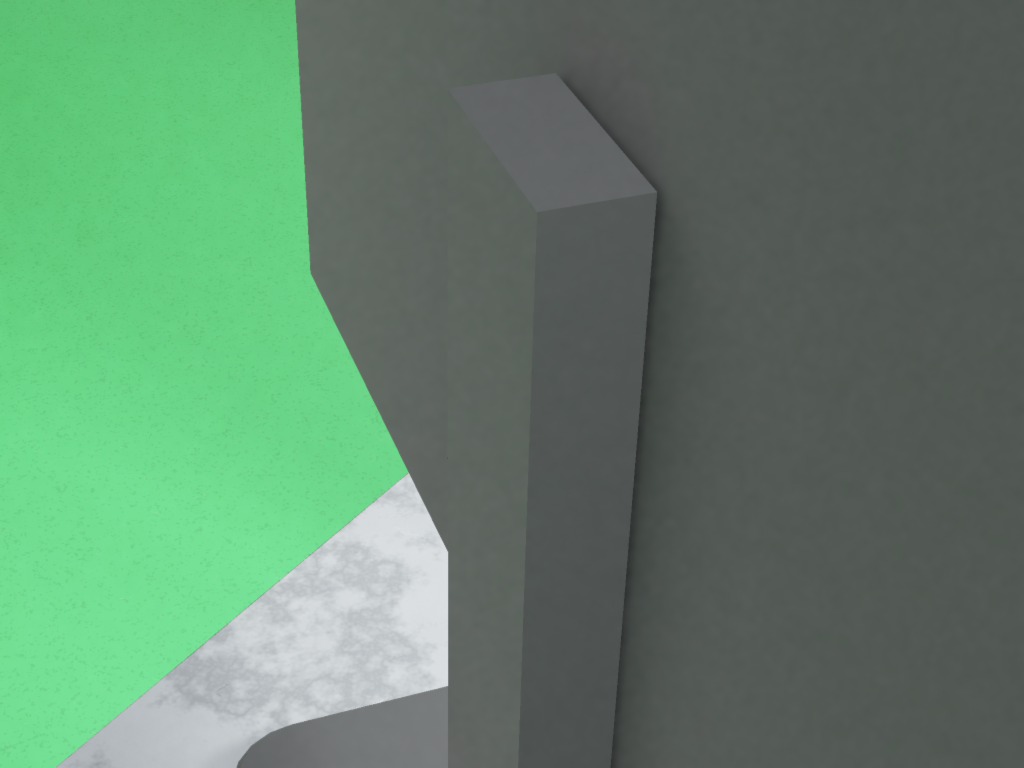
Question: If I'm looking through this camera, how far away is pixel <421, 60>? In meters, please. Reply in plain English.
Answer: Roughly 0.48 m from the viewpoint.

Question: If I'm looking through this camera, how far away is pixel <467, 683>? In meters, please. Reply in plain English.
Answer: Roughly 0.45 m from the viewpoint.

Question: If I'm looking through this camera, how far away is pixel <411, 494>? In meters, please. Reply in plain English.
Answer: Roughly 0.70 m from the viewpoint.

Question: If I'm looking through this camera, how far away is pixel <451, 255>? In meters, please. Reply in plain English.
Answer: Roughly 0.39 m from the viewpoint.

